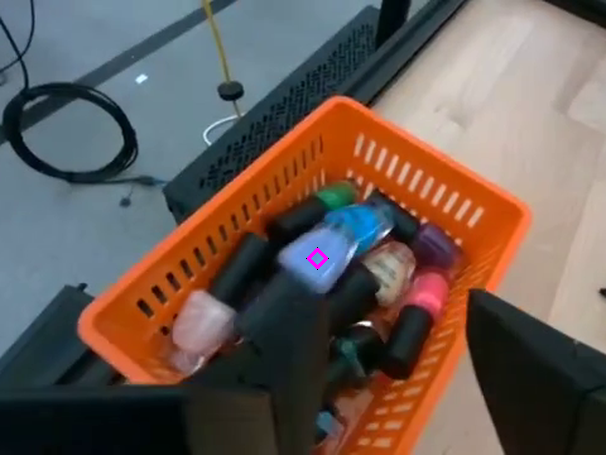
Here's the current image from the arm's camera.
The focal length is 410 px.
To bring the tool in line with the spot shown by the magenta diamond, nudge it left.
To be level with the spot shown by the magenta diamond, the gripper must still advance 0.057 meters.
